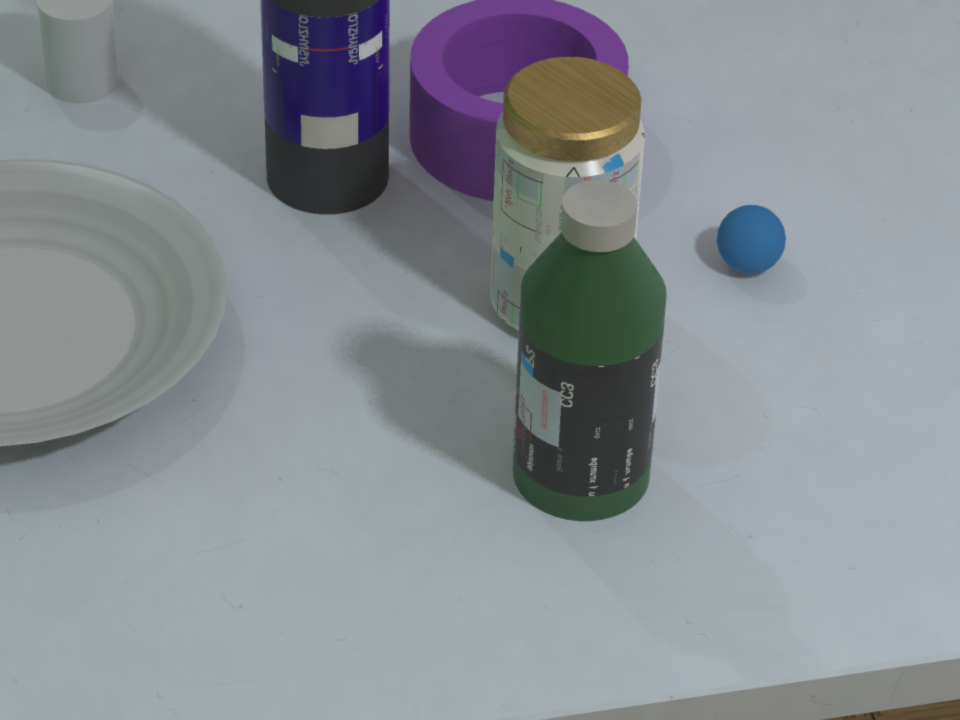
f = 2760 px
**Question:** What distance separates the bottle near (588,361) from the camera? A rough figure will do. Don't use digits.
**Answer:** One hundred twelve centimetres

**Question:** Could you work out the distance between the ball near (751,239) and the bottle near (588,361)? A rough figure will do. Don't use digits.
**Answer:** Nineteen centimetres

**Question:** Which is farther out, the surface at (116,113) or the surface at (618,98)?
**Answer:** The surface at (116,113)

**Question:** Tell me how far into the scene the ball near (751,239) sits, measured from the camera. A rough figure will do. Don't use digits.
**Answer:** One hundred twenty-eight centimetres

